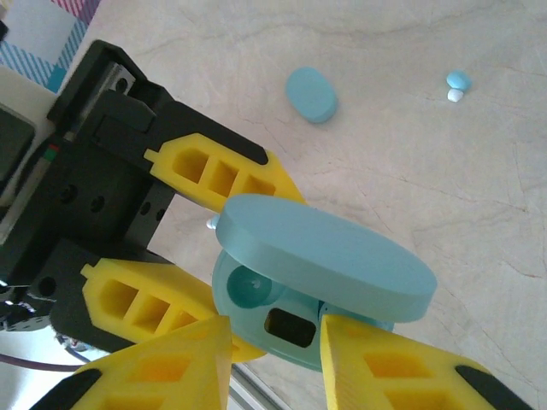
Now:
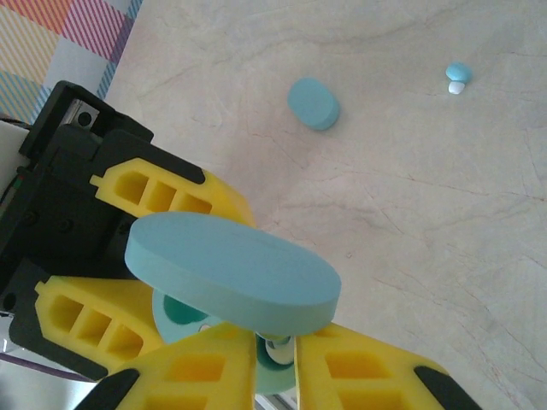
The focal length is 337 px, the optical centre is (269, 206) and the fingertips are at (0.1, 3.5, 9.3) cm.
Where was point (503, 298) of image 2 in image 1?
[481, 299]
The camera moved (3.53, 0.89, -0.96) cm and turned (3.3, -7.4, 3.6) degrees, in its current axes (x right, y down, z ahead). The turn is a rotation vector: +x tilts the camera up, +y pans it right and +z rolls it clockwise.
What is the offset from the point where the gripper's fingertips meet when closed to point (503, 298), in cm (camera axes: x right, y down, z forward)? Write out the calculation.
In image 1: (481, 299)
Lens distortion: small
With the camera's turn undone = (481, 299) rotated by (-3.3, 7.4, -3.6) degrees = (559, 314)
Disparity in x = 559 − 503 = 56 px
Pixels from centre = 559 − 269 = 290 px
Depth = (focal length × move right − pixels from centre × move ahead) / disparity = (337 × 3.53 − 290 × (-0.96)) / 56 = (1189.61 − (-278.4)) / 56 = 1468.01 / 56 = 26.2 cm
Right of the camera ≈ 18.5 cm
Down from the camera ≈ 7.3 cm
From the fingertips = (right, down, depth) − fingertips = (18.5, 7.3, 26.2) − (0.1, 3.5, 9.3) = (18.4, 3.8, 16.9) cm
Between the fingers? no
